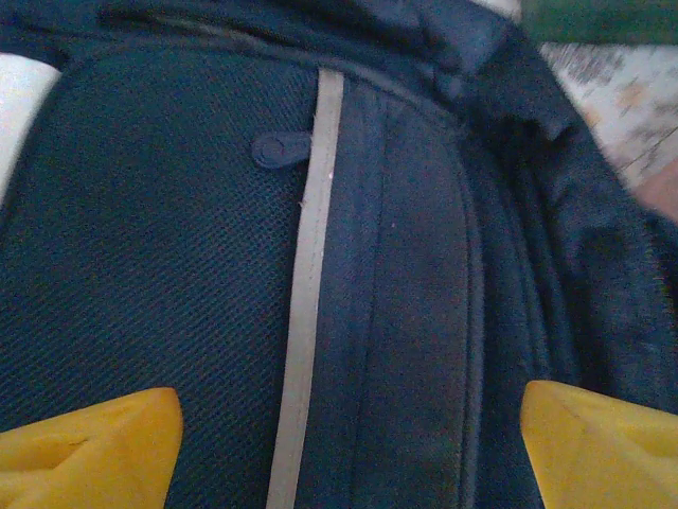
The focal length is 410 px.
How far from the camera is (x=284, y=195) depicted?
0.454 ft

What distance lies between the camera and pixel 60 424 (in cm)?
7.5

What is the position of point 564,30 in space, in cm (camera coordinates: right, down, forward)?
(12.0, -12.2, 22.1)

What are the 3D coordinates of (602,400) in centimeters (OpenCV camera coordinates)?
(5.0, 2.8, 7.9)

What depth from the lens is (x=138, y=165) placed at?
139mm

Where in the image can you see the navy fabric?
(138, 244)

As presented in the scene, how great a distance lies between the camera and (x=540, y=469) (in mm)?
86

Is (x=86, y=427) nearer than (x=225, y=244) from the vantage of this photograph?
Yes

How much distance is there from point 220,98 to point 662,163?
21.6 centimetres

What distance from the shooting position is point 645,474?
2.24 inches

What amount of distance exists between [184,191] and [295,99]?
0.052 meters

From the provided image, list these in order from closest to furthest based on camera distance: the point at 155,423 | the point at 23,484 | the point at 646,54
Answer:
the point at 23,484
the point at 155,423
the point at 646,54

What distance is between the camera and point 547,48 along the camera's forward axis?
231mm

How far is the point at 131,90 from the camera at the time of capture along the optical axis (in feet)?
0.489

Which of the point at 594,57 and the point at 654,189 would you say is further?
the point at 594,57

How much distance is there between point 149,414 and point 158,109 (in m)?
0.109

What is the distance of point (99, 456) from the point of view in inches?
2.61

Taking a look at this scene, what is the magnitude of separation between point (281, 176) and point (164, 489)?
95 mm
